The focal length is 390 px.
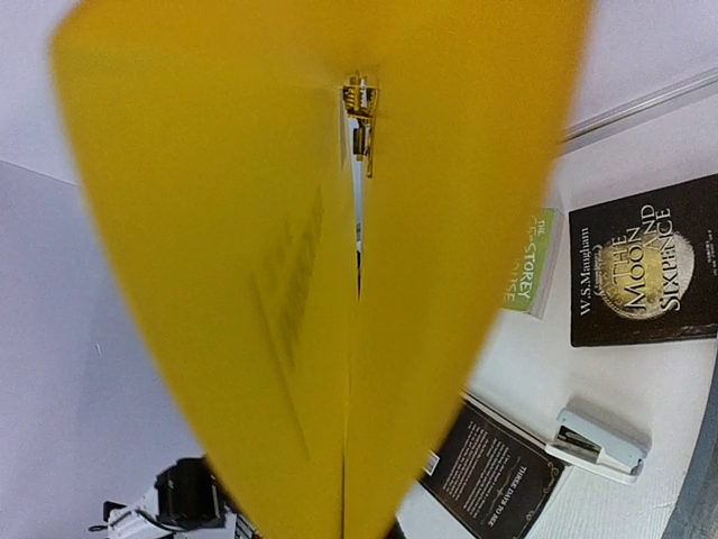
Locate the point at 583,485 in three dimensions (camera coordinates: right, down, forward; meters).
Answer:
(0.237, 0.219, 0.302)

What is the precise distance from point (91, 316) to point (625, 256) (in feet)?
3.343

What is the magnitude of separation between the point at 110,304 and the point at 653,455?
1.038 metres

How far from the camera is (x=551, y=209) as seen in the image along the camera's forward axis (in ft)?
1.382

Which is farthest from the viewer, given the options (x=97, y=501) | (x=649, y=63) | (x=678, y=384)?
(x=97, y=501)

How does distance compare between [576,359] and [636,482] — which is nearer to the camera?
[636,482]

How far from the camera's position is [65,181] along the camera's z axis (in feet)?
2.547

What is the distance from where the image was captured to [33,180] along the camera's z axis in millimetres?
734

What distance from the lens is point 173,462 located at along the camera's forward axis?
0.823 m

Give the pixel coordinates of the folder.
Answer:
(224, 225)

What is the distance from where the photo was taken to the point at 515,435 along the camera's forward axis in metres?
0.383

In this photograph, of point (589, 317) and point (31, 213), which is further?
point (31, 213)

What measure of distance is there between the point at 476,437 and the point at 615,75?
47.0 cm

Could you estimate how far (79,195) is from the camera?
80.3 centimetres

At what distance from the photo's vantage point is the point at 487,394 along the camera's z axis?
0.446 metres

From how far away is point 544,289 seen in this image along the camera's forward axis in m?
0.416

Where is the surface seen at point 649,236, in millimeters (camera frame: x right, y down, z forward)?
(295, -34, 304)

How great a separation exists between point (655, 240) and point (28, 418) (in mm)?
1163
